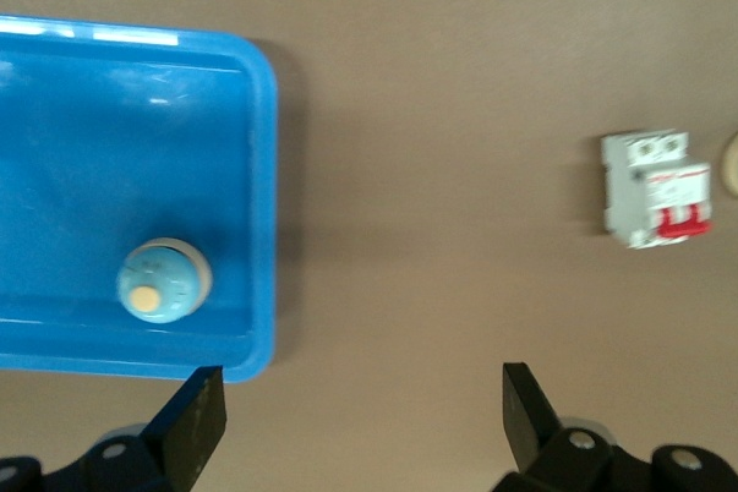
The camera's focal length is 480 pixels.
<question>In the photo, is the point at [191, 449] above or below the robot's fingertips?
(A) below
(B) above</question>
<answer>A</answer>
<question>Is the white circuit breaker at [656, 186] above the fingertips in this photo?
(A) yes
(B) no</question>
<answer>A</answer>
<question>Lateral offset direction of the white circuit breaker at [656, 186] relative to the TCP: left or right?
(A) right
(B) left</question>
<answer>A</answer>
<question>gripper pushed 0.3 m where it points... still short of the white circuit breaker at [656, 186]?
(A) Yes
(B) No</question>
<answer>B</answer>
